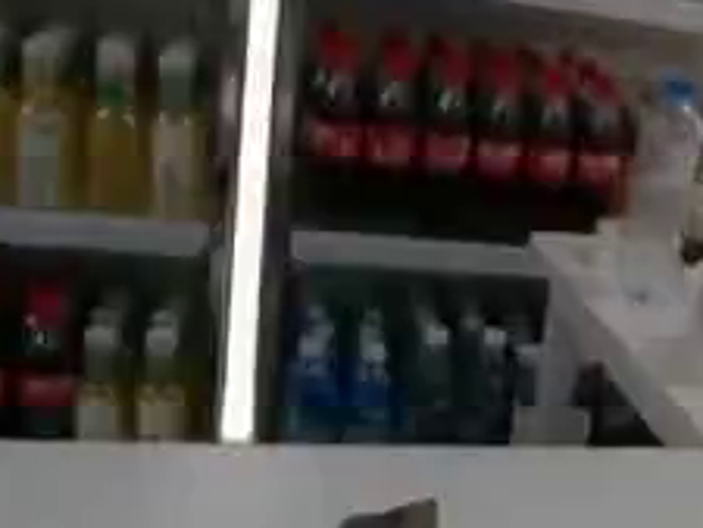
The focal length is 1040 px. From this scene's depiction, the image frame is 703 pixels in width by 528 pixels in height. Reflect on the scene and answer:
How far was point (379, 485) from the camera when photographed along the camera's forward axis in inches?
23.98

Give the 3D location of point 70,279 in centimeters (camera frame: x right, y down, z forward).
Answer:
(-34.1, 2.2, 144.1)

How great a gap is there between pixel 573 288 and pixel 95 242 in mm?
596

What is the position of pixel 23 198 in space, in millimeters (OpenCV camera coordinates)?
(-370, -75, 1354)

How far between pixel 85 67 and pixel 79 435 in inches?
17.93

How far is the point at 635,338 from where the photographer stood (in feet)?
2.967

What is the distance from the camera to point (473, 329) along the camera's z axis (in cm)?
145.8

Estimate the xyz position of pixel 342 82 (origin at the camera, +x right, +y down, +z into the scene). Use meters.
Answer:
(-0.005, -0.227, 1.356)

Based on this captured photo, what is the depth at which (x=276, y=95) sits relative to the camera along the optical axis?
1224 mm

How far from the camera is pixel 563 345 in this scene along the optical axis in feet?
4.055

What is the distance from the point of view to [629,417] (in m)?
1.462

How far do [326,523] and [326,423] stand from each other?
0.867 metres

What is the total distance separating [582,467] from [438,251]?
0.729 meters

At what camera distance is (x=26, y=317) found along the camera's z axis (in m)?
1.407

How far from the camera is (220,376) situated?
133.1 centimetres

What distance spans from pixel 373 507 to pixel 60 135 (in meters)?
0.872

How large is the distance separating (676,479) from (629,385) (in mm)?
239

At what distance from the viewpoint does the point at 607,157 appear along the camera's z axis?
4.556 ft
